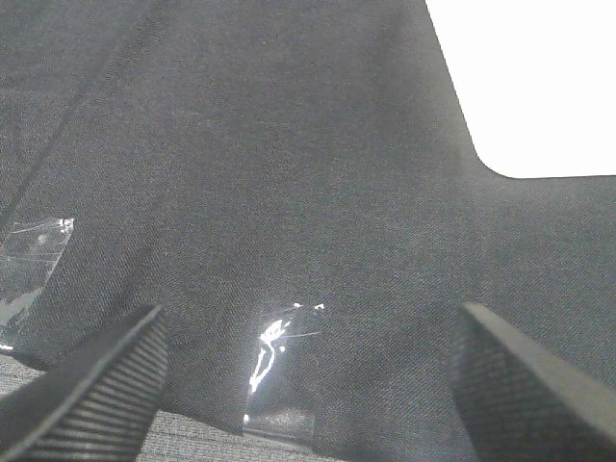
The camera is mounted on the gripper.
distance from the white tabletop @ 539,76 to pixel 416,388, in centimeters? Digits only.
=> 34.3
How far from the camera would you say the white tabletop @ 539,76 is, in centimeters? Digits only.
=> 48.6
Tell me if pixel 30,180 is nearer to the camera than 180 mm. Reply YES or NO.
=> NO
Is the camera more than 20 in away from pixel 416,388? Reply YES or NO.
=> NO
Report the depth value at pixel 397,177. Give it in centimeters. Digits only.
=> 41.5
